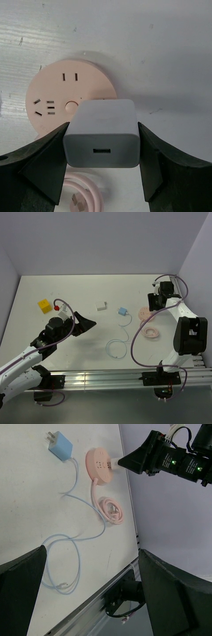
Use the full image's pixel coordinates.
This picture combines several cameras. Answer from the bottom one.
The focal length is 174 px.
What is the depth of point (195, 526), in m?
0.67
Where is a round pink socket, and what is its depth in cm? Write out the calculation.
Location: (100, 464)
Endpoints: (95, 448), (102, 484)
Apparent size = √((102 - 95)² + (484 - 448)²) = 37 px
Real size ≈ 9.9 cm
Depth = focal length · real size / apparent size = 174 · 9.9 / 37 = 46.6 cm
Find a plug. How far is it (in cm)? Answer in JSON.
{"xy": [60, 446], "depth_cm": 35.8}
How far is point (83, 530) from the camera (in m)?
0.44
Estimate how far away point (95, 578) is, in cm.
46.4
